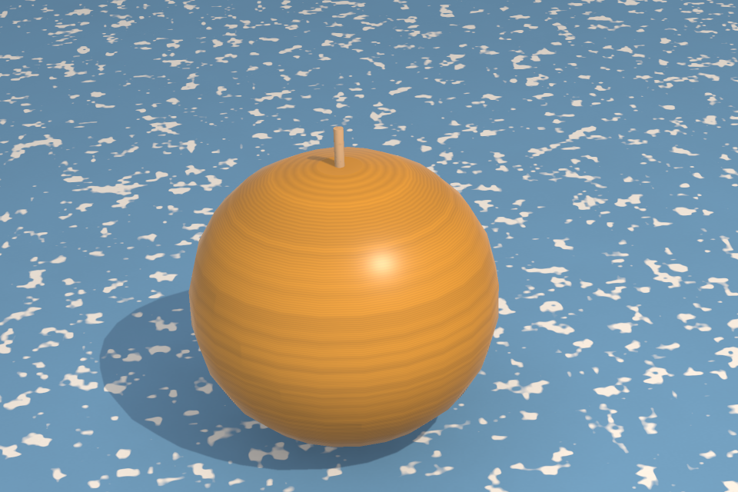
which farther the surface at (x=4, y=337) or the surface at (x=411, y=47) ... The surface at (x=411, y=47)
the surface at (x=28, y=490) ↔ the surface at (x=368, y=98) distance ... 0.273 m
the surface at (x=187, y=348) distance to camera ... 0.473 m
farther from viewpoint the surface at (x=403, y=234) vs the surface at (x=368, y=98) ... The surface at (x=368, y=98)
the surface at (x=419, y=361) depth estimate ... 0.391 m
